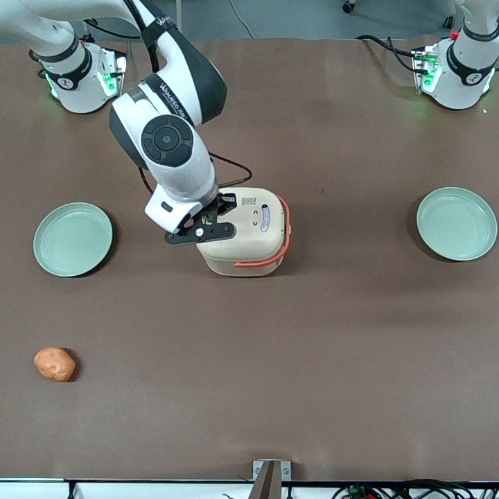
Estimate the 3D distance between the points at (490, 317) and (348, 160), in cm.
52.6
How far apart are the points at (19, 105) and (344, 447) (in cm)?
125.8
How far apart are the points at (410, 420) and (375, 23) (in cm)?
217.3
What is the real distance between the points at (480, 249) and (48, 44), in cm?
113.8
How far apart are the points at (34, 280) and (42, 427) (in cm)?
34.9
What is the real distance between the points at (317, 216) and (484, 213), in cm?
41.9
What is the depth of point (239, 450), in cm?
97.5
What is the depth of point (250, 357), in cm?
105.3
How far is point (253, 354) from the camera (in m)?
1.054
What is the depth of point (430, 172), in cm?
121.0
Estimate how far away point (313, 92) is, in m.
1.290
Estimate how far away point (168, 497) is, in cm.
96.1
